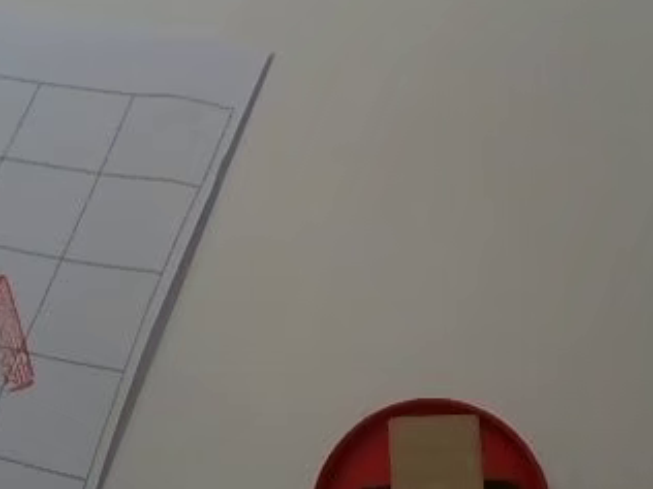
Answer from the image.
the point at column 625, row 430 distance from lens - 218 mm
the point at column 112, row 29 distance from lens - 322 mm
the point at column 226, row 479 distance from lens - 236 mm
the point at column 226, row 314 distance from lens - 260 mm
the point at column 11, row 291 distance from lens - 280 mm
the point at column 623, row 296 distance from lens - 236 mm
